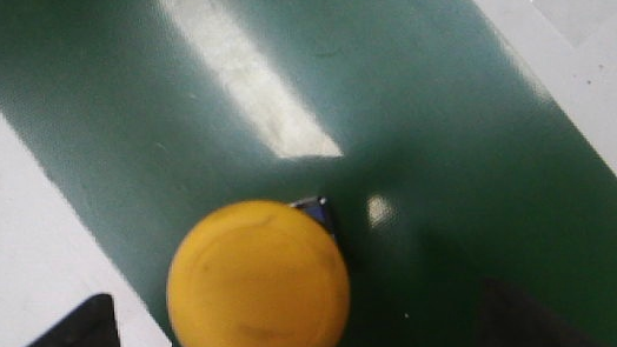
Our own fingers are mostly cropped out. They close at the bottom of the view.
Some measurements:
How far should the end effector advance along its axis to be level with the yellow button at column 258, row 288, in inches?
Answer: 0.2 inches
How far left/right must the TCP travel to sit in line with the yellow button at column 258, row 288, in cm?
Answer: left 1.0 centimeters
